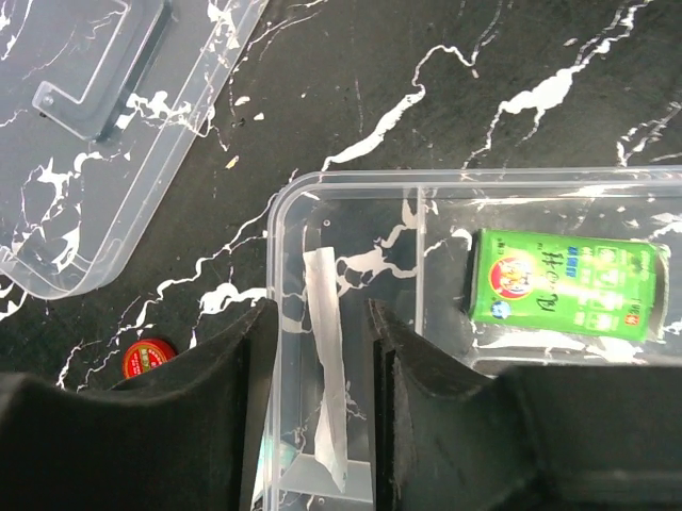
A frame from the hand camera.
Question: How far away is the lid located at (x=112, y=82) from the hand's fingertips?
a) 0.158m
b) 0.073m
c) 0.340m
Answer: a

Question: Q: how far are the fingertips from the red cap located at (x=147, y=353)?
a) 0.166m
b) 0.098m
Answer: b

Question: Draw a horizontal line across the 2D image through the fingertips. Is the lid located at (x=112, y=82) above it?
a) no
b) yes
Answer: b

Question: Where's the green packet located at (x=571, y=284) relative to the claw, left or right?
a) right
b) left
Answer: a

